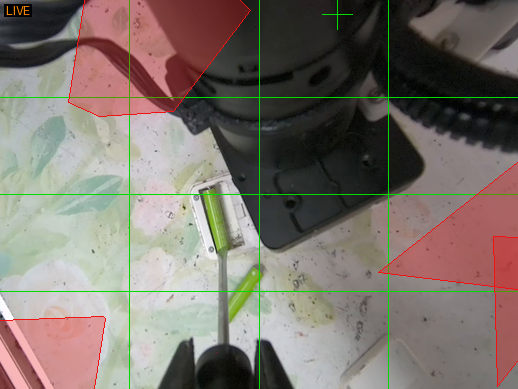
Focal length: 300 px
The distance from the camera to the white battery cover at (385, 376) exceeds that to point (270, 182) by 11.0 cm.
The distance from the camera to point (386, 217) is 24.5 cm.
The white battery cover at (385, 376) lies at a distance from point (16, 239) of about 29.0 cm.
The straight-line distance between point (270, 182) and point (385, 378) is 19.0 cm.
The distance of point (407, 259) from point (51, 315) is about 27.2 cm.
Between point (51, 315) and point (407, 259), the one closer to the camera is point (51, 315).
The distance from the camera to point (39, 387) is 20.1 cm.
